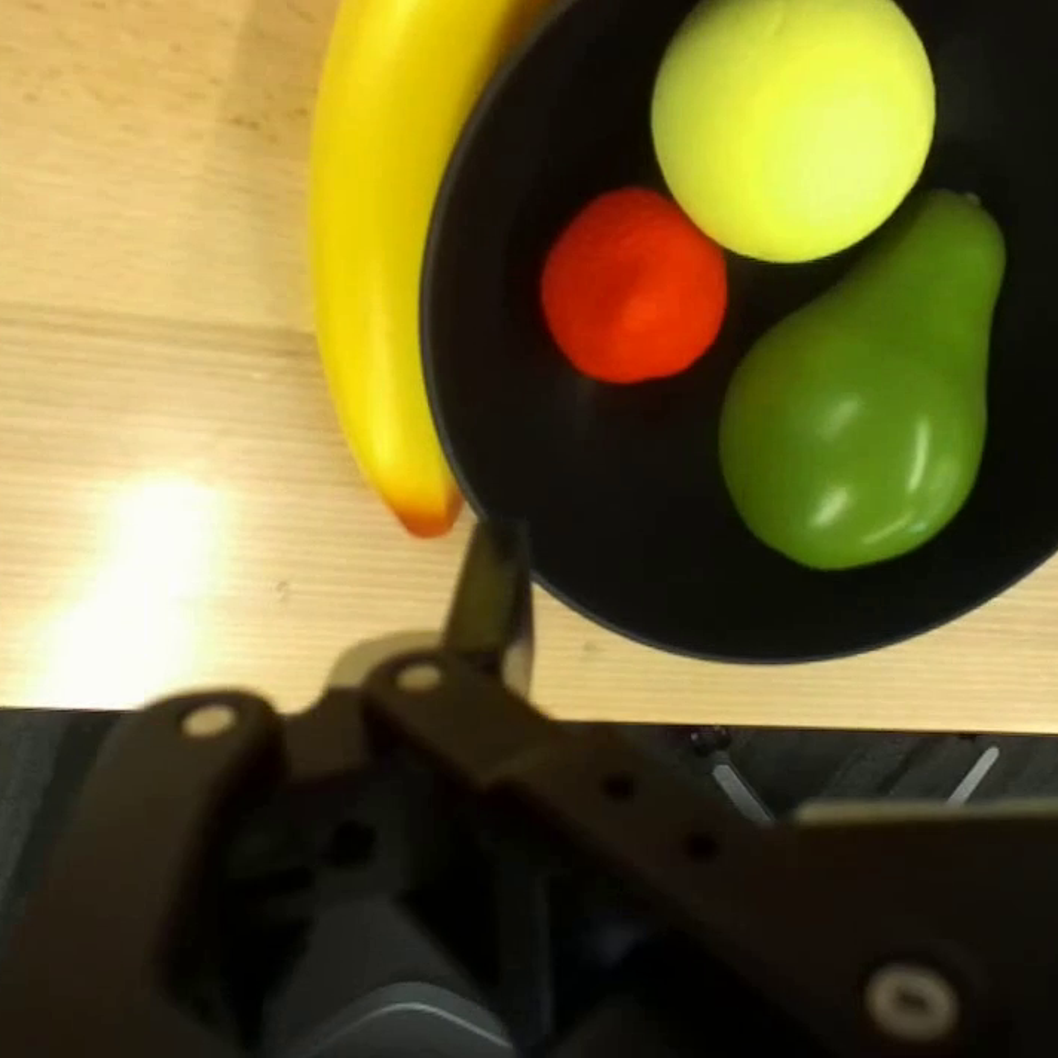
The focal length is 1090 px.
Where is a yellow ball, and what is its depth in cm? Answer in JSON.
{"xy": [795, 97], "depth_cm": 22.2}
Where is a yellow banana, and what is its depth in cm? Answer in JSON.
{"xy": [419, 37], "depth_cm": 23.6}
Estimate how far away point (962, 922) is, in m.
0.083
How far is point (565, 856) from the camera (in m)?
0.087
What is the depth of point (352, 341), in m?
0.267
